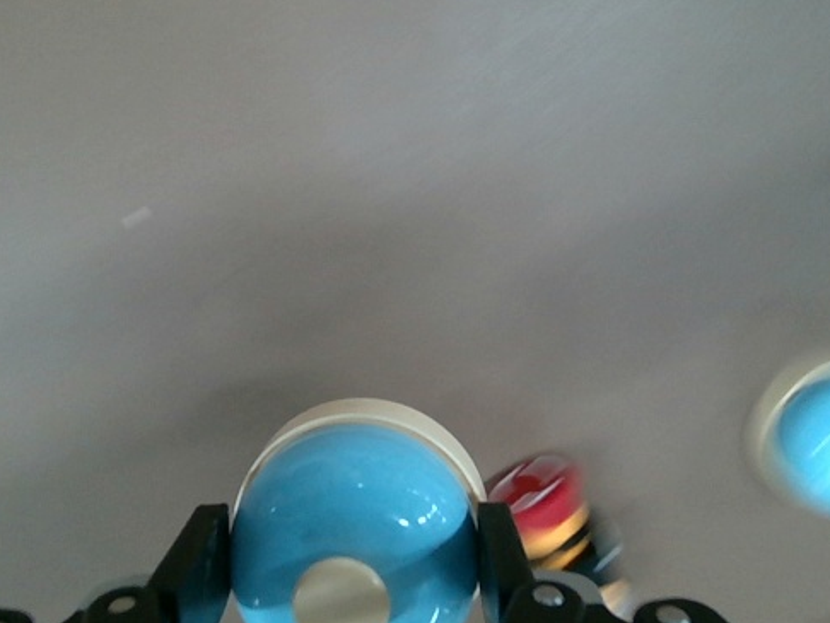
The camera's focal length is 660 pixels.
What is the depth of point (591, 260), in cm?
28.0
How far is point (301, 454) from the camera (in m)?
0.146
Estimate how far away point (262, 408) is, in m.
0.295
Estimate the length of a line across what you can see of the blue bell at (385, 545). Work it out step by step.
Physical size ≈ 5.2 cm
Opposite edges: (232, 533), (474, 552)
Size in the image = sqrt((474 - 232)^2 + (552 - 533)^2) = 243 px
